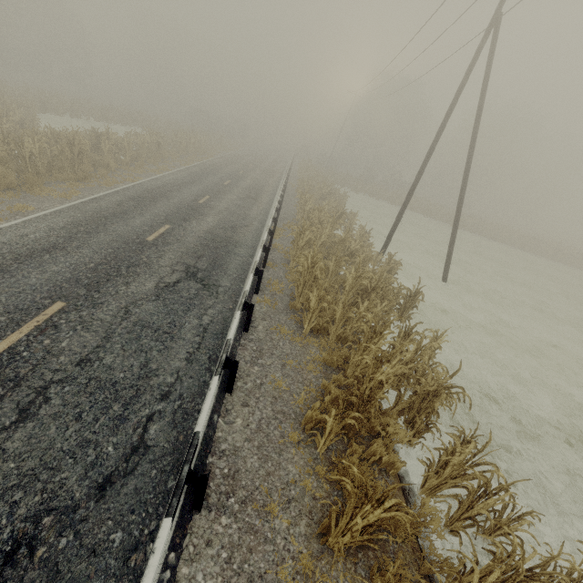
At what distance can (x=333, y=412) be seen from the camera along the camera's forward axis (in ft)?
15.4

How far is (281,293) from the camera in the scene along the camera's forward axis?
9.75 metres

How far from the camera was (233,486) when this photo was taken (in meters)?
4.36

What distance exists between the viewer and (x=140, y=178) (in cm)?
1672

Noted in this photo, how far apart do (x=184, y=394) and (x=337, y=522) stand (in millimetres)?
3146

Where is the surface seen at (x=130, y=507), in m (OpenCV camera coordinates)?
(-2.03, 2.73, 3.68)

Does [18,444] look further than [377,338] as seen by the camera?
No

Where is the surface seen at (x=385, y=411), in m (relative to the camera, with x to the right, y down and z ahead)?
(2.07, 2.63, 6.39)

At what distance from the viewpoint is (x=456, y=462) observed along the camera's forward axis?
191 inches

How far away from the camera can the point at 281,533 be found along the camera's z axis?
4.03 meters

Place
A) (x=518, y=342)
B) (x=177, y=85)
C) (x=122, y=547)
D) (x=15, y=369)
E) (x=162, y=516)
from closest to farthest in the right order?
(x=122, y=547)
(x=162, y=516)
(x=15, y=369)
(x=518, y=342)
(x=177, y=85)

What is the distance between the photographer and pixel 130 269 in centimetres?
810

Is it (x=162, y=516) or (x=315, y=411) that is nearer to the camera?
(x=162, y=516)

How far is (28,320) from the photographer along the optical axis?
18.5ft

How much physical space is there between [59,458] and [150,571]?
218 centimetres

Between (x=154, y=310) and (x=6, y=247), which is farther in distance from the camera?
(x=6, y=247)

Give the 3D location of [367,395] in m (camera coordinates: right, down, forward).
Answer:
(1.49, 2.04, 5.70)

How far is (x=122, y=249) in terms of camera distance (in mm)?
8914

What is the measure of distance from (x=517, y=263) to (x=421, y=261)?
15.3 metres

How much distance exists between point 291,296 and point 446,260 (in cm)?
1031

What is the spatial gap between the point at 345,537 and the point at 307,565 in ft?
1.95

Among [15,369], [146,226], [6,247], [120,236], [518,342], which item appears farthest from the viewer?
[518,342]
